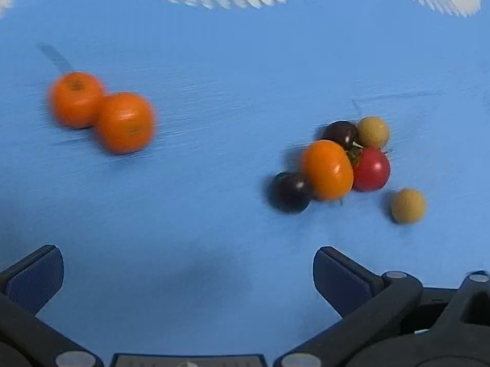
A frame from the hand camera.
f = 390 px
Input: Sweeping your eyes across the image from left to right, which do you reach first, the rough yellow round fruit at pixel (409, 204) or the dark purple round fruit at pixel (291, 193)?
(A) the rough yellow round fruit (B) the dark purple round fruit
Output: B
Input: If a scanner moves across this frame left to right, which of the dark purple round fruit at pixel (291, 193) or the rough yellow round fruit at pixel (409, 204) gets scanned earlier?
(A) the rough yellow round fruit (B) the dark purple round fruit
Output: B
